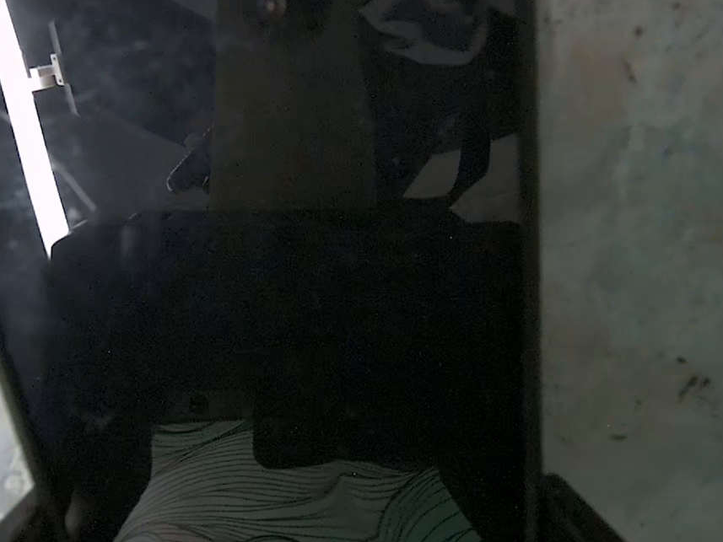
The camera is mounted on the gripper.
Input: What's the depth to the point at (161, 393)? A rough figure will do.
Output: 8 cm
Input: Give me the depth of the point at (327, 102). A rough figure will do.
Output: 7 cm
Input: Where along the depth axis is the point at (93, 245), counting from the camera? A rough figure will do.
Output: 7 cm
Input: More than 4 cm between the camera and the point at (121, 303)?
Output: yes
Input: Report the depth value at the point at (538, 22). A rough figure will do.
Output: 8 cm
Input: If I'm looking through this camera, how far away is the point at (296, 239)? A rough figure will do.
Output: 8 cm
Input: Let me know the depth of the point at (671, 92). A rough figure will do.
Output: 8 cm
